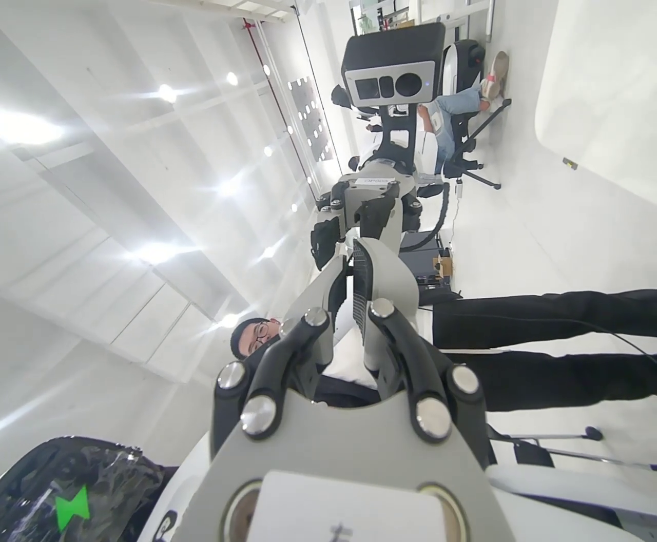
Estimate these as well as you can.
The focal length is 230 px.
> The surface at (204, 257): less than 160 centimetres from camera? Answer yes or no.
No.
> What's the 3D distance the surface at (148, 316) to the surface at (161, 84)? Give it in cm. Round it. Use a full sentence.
The 3D distance between the surface at (148, 316) and the surface at (161, 84) comes to 340 centimetres.
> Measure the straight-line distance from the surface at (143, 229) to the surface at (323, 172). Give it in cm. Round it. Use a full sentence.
In the real scene, the surface at (143, 229) and the surface at (323, 172) are separated by 460 centimetres, point to point.
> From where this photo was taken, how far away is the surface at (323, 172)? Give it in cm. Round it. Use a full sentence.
Along the camera's viewing axis, the surface at (323, 172) is 674 centimetres out.
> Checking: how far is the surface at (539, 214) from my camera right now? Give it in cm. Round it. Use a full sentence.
The surface at (539, 214) lies at roughly 159 centimetres from the camera.
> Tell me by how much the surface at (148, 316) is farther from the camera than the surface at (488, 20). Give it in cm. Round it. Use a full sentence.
The surface at (148, 316) sits deeper in the scene than the surface at (488, 20), by 134 centimetres.
